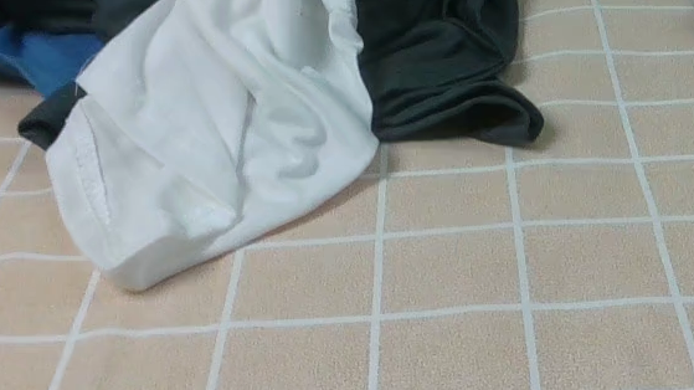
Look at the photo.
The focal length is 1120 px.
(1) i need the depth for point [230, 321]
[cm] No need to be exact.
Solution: 37 cm.
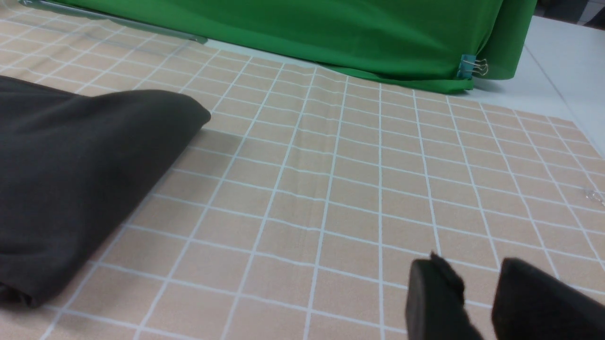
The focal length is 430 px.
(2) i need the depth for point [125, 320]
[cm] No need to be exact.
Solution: 26 cm.
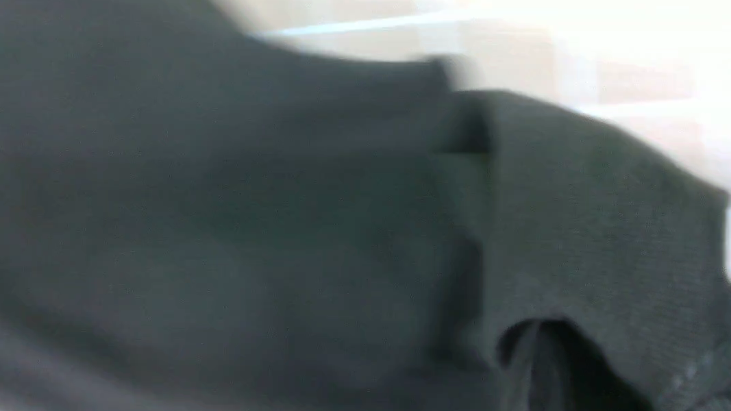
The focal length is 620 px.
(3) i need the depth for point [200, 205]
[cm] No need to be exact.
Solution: 16 cm.
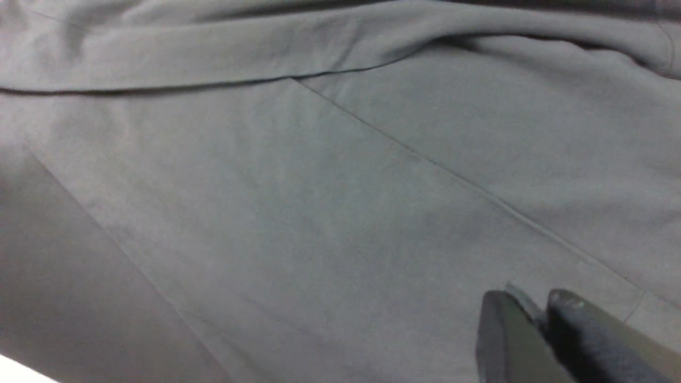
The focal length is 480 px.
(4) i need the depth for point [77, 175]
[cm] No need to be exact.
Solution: 35 cm.
